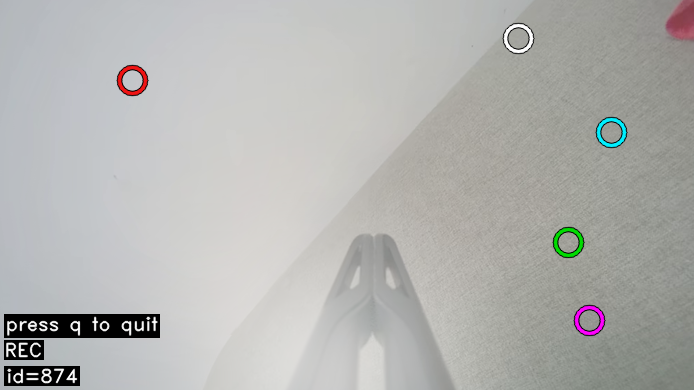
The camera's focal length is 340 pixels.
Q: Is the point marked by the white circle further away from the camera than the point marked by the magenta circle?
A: Yes
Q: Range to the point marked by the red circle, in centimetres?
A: About 51.6 cm
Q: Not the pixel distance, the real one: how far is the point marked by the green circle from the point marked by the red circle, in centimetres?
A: About 58.6 cm
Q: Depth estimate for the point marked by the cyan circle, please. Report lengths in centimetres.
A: About 17.7 cm
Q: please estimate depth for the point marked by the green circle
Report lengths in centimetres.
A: About 17.0 cm
